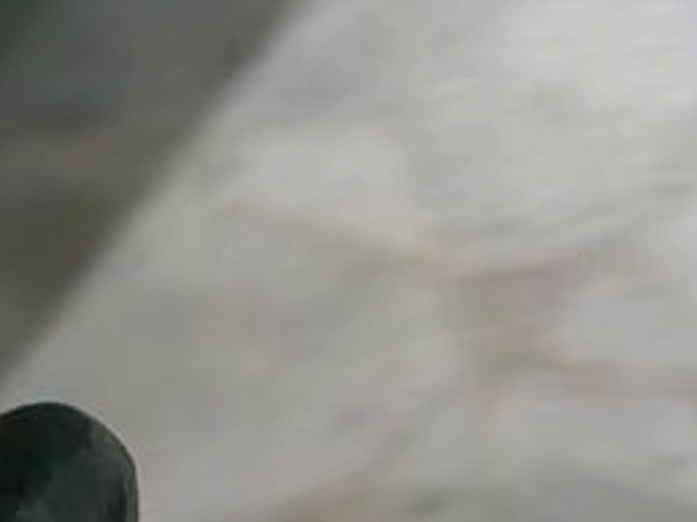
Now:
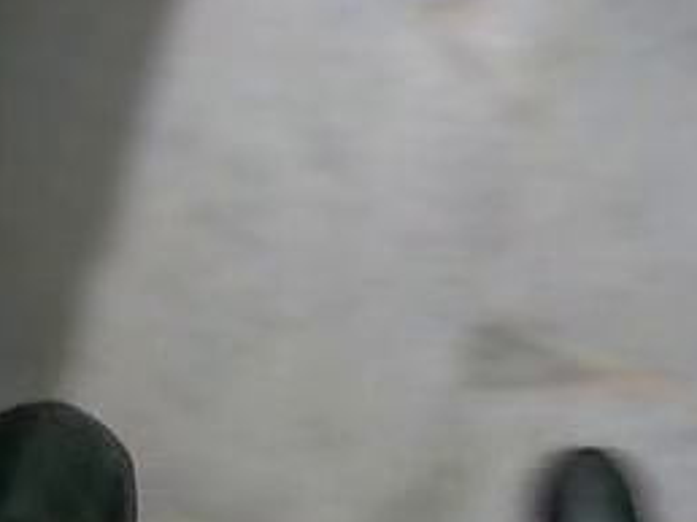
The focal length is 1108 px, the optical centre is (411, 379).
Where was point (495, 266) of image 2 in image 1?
out of view
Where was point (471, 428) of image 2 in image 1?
out of view
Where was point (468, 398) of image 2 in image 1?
out of view
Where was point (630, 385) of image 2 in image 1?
out of view
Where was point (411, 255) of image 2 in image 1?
out of view
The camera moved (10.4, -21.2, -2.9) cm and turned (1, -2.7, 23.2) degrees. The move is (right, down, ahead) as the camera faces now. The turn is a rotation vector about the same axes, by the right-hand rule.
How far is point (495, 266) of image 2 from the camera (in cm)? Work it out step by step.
Match in image 1: out of view, so can't triangulate
Depth by eye ≈ 66.1 cm
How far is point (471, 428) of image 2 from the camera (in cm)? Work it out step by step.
Match in image 1: out of view, so can't triangulate
Depth by eye ≈ 66.4 cm
